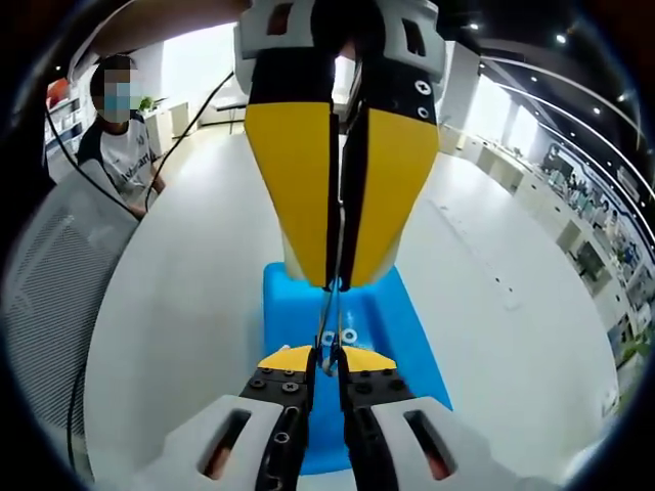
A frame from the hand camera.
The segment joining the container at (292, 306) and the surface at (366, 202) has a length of 7.0 in.
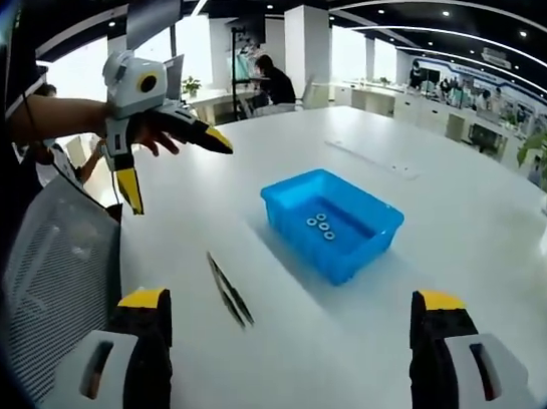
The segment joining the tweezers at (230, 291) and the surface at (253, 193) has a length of 8.1 in.
